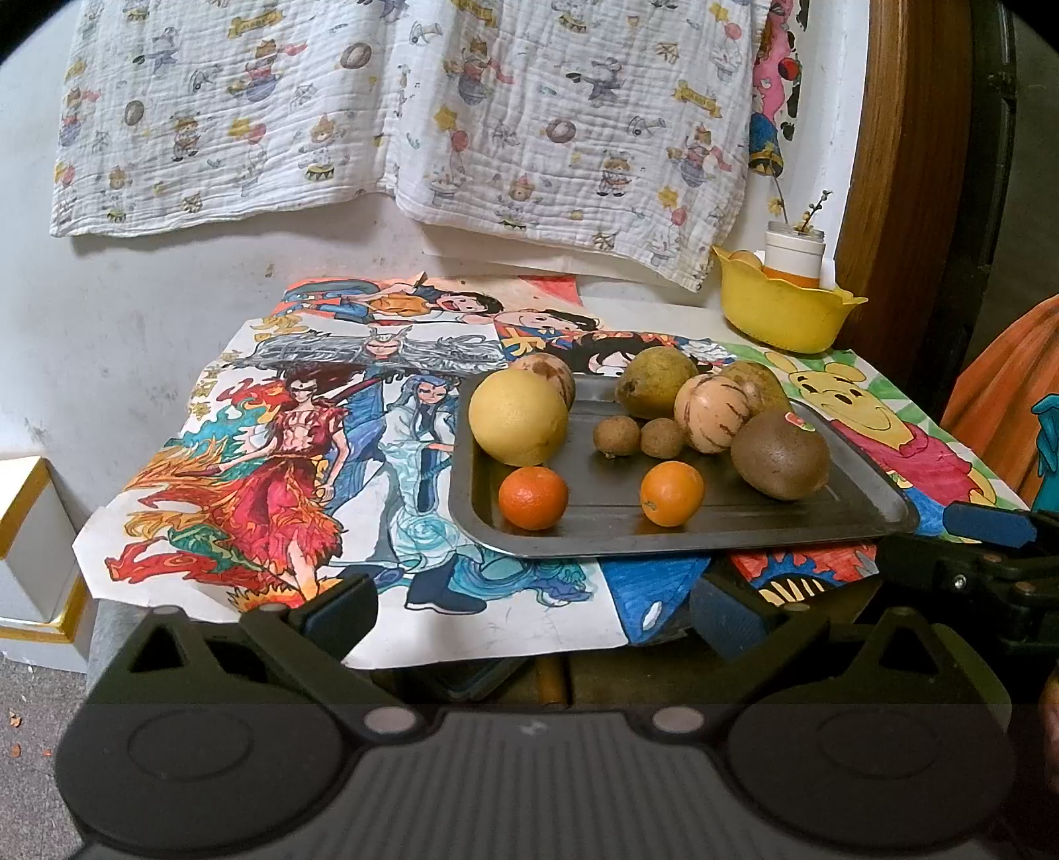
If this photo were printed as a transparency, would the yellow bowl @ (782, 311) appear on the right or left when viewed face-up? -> Right
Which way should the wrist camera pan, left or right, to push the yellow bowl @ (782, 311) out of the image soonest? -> Left
